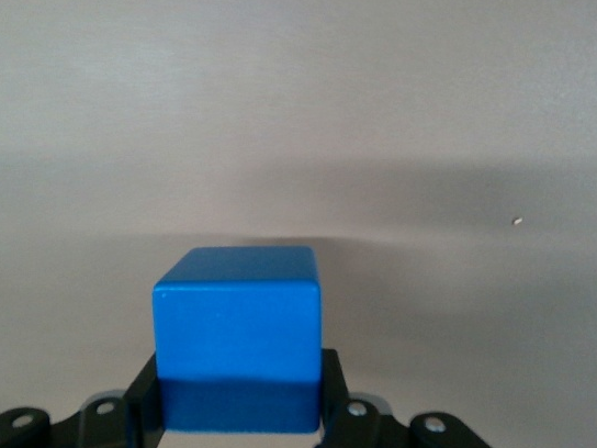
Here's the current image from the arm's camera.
(1) What's the minimum gripper opening that fits around the blue block @ <236, 311>? Measure in millimeters.
Solution: 51
(2) What's the z-distance of the blue block @ <236, 311> from the camera? Measure in millimeters.
Solution: 128
